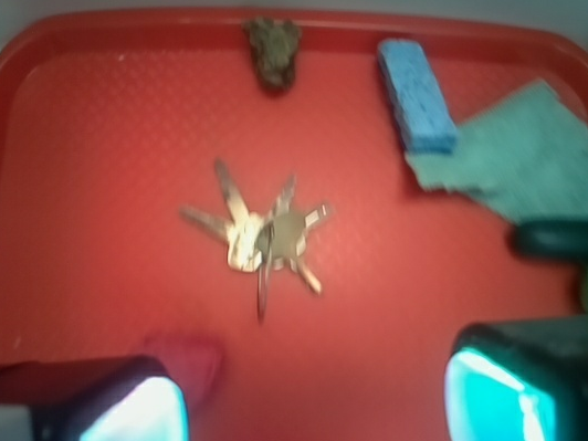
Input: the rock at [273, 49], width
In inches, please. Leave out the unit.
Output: 1.1
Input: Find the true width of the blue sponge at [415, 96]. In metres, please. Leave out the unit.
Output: 0.029
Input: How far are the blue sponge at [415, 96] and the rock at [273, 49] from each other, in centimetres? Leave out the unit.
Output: 8.5
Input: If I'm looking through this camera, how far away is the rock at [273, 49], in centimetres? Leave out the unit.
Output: 20.5
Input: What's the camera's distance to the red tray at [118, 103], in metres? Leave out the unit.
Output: 0.211
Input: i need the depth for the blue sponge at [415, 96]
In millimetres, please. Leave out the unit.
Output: 204
